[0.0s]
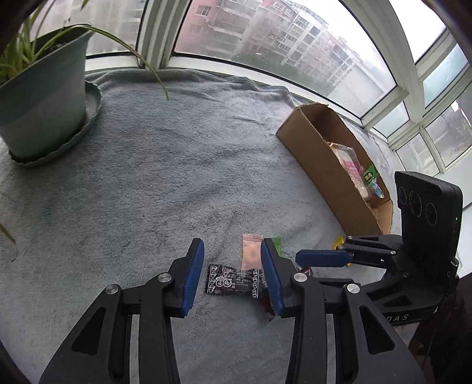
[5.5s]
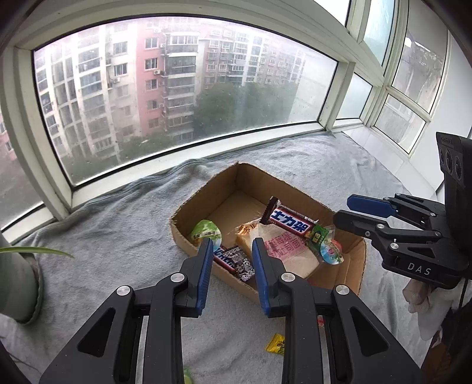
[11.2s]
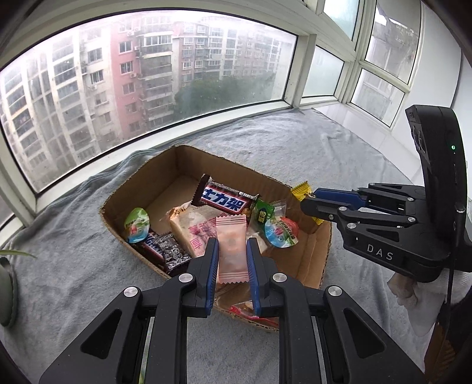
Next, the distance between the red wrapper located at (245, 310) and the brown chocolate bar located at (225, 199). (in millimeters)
121 mm.

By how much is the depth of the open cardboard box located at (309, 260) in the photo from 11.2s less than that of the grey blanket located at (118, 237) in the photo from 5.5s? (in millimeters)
35 mm.

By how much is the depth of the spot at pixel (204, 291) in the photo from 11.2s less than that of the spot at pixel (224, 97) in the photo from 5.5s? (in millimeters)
288 mm.

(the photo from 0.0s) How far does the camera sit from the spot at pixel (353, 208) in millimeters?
224 mm.

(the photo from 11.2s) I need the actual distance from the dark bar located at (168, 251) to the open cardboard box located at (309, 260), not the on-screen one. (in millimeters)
175 mm.

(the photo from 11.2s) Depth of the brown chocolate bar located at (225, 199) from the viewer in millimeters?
205 mm.

